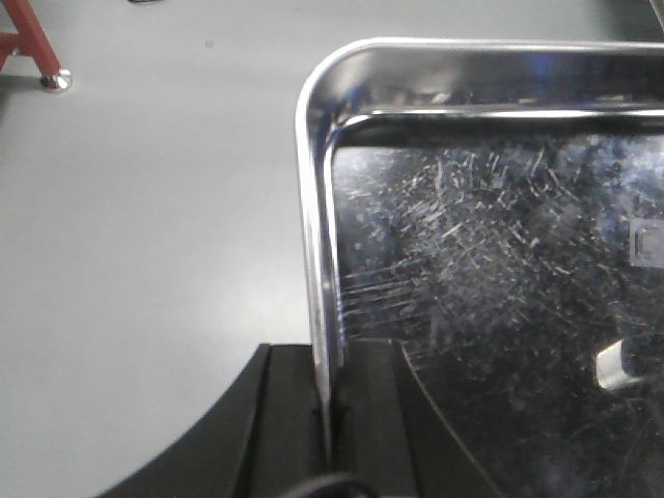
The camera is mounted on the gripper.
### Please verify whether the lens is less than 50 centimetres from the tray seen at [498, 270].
yes

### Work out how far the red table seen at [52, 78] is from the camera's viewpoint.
Estimated at 138.8 centimetres.

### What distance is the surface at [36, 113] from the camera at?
138.7 centimetres.

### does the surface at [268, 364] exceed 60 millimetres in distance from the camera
yes

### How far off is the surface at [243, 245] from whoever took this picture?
Looks like 129.4 centimetres.

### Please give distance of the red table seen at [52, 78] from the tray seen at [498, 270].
I get 147.7 centimetres.

